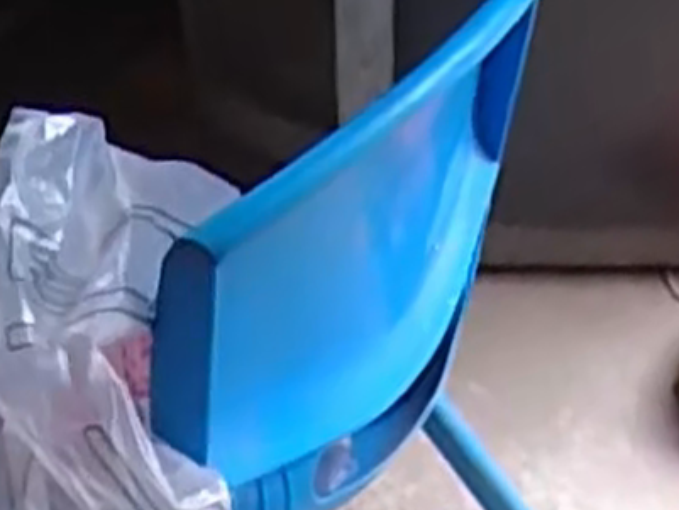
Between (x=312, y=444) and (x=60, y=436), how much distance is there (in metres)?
0.178

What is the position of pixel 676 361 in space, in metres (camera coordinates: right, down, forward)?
(0.292, 0.093, 1.139)

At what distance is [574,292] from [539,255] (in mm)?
49

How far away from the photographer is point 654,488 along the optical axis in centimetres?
103.9

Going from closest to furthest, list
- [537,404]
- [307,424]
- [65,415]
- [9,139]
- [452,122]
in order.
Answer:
[65,415], [9,139], [307,424], [452,122], [537,404]

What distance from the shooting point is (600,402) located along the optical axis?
3.625 feet

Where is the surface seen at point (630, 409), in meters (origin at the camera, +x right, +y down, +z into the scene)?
(0.245, 0.130, 1.101)

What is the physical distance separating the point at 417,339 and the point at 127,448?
24.0 centimetres

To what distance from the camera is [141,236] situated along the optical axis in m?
0.495

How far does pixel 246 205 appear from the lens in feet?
1.492

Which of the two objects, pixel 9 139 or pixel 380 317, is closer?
pixel 9 139

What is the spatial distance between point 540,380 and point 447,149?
0.526m

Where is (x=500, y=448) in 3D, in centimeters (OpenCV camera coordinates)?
(13.5, 16.3, 109.5)

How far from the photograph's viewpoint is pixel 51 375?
1.410ft

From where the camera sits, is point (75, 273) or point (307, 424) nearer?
point (75, 273)

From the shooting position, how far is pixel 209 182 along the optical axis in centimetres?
56.2

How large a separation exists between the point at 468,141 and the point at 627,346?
0.534 m

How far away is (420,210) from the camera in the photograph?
0.606 metres

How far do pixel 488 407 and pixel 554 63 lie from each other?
327 millimetres

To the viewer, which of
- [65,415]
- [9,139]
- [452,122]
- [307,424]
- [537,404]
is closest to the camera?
[65,415]

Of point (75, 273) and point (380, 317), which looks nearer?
point (75, 273)

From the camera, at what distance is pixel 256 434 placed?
0.546 meters

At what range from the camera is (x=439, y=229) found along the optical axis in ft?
2.097
